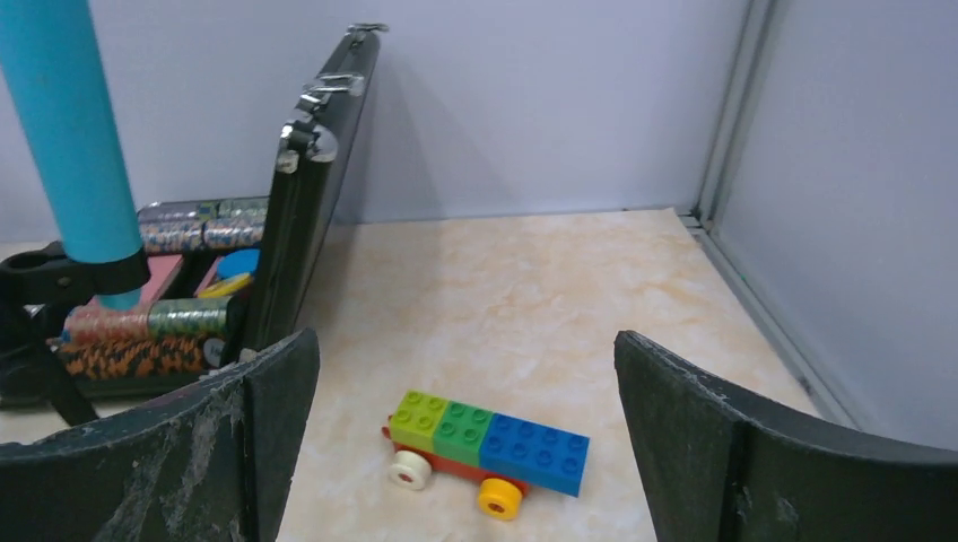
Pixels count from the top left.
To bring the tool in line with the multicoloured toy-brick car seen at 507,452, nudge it right.
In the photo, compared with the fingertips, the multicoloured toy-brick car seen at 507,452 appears lower.
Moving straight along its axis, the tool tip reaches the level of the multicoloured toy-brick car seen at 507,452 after 0.031 meters.
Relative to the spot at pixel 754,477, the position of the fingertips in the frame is higher.
